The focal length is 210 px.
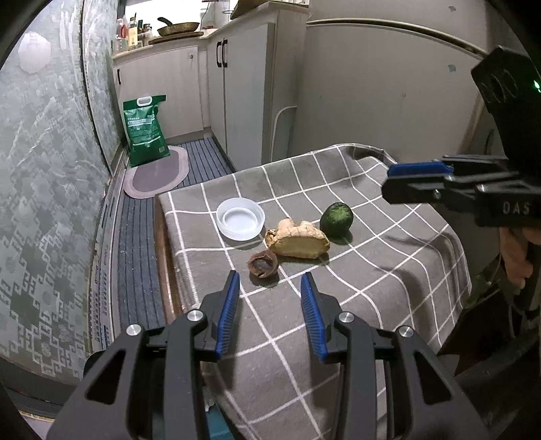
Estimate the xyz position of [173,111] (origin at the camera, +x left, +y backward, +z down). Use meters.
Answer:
(0.603, -1.091, -0.717)

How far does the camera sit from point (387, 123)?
0.839ft

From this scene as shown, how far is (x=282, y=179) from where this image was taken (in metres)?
0.212

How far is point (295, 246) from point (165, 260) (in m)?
0.096

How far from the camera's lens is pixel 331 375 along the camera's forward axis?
91mm

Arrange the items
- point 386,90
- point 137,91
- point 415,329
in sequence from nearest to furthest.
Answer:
point 415,329, point 386,90, point 137,91

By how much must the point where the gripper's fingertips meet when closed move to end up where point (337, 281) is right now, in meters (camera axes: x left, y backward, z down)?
(-0.050, -0.009, 0.006)

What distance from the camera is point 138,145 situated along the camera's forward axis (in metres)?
1.001

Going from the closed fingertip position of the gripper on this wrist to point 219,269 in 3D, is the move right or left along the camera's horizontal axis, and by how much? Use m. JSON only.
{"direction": "left", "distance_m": 0.034}

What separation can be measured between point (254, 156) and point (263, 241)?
1.787ft

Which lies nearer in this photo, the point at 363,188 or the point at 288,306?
the point at 288,306

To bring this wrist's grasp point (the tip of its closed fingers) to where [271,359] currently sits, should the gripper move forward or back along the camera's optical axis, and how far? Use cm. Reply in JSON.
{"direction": "back", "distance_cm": 4.1}

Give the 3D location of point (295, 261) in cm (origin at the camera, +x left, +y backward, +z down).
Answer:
(-2.1, -15.6, 2.8)

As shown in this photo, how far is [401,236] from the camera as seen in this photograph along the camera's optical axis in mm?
171

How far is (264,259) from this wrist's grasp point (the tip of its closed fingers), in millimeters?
18

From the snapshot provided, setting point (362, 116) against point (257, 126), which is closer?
point (362, 116)

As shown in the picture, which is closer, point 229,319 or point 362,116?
point 229,319

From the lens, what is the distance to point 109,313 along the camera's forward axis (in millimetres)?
442

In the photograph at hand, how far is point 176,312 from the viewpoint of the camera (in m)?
0.110

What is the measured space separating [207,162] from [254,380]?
115.1 cm

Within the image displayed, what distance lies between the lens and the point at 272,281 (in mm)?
143

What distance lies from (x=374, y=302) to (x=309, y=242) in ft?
0.207

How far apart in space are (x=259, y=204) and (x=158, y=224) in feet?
0.311

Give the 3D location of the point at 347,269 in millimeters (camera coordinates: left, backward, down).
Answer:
(-61, -149, 35)

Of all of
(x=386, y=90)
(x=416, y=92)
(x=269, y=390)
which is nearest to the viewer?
(x=269, y=390)

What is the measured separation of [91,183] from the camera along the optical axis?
56.0 centimetres

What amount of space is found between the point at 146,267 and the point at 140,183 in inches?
21.94
